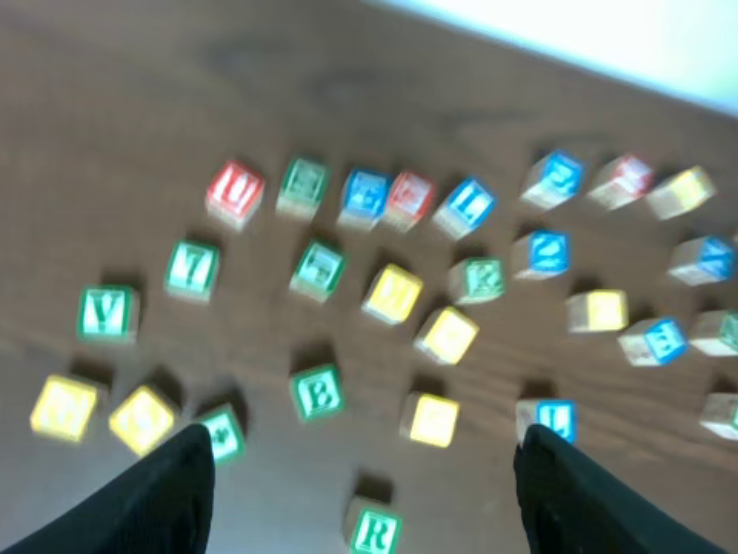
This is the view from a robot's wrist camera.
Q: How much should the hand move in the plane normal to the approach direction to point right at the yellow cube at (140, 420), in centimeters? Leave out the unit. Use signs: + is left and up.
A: 13.9, -14.7
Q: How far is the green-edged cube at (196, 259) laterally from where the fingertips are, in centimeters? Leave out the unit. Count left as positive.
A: 11.2
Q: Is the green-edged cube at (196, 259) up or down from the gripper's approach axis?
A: down
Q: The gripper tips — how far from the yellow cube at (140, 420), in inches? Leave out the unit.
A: 10.4
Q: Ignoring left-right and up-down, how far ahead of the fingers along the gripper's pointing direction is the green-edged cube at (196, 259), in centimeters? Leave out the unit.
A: 23.8
